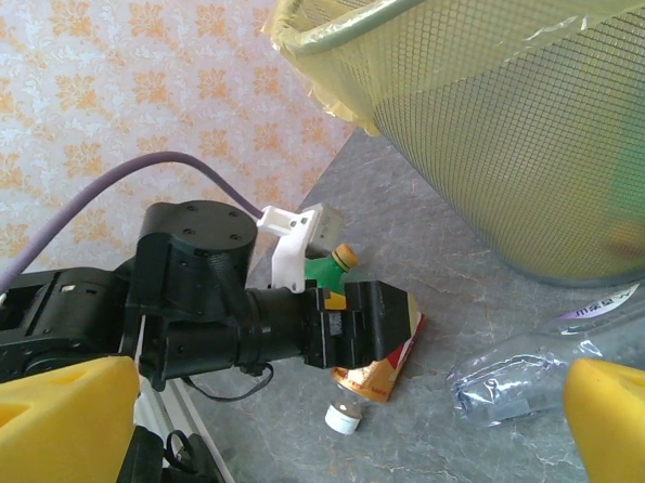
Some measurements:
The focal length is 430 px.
Question: Is the orange cap @ <346, 256> positioned less than 22 cm from the arm's fingertips?
Answer: no

